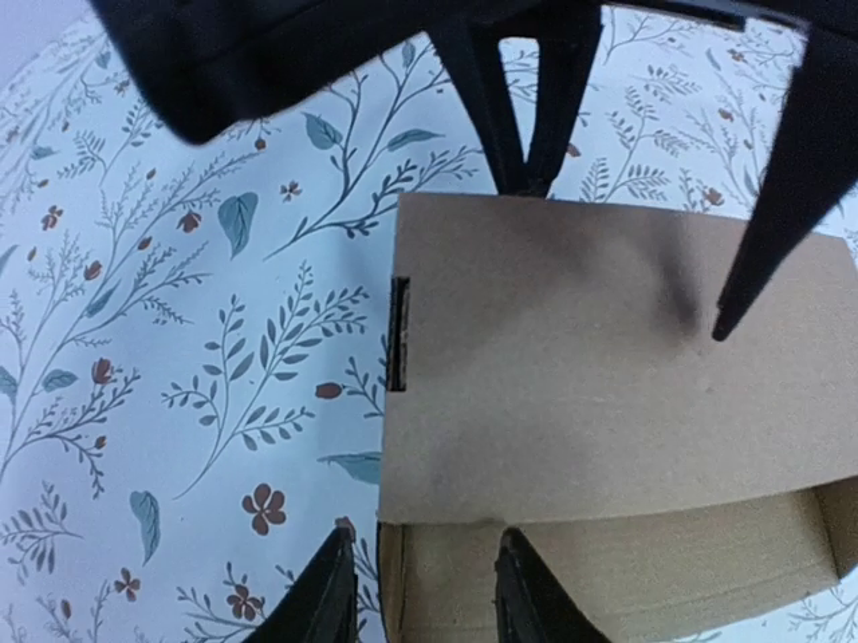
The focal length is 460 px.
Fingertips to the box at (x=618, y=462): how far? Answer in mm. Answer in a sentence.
It measures 46 millimeters.

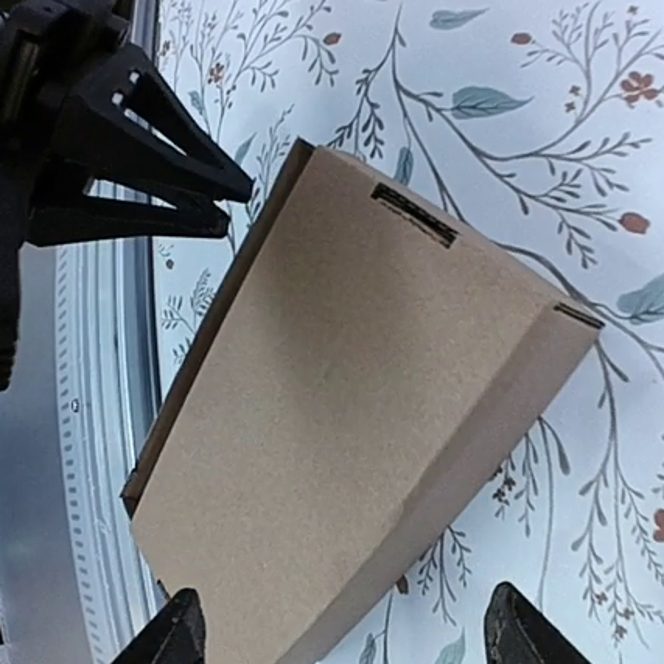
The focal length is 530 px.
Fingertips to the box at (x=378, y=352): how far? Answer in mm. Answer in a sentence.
It measures 66 millimeters.

